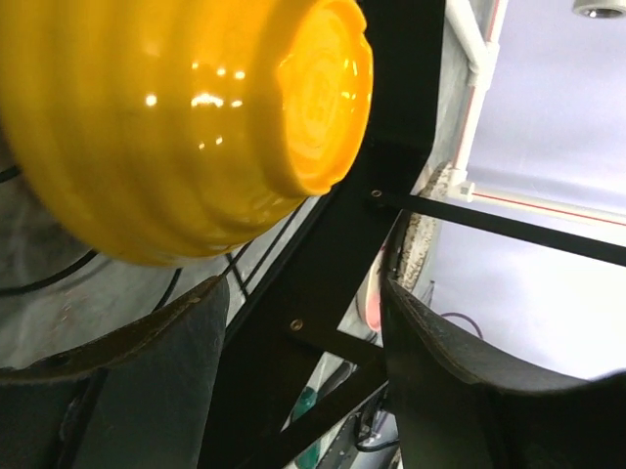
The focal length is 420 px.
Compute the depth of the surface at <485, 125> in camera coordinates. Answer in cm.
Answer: Along the camera's viewing axis, the surface at <485, 125> is 72.3 cm out.
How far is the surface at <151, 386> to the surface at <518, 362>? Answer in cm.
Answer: The vector from the surface at <151, 386> to the surface at <518, 362> has a length of 7.1 cm.
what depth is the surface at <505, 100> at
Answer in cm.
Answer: The z-distance from the camera to the surface at <505, 100> is 69.6 cm.
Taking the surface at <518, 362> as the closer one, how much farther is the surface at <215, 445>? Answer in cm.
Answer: How much farther the surface at <215, 445> is than the surface at <518, 362> from the camera: 9.0 cm.
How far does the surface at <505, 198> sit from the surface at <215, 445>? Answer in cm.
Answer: The actual distance between the surface at <215, 445> and the surface at <505, 198> is close to 70.7 cm.
